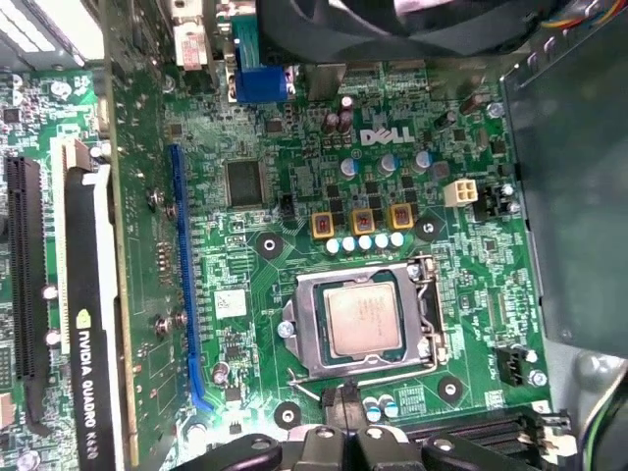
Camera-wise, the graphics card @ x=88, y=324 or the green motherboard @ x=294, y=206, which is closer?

the graphics card

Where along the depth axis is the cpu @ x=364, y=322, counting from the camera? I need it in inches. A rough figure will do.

7 inches

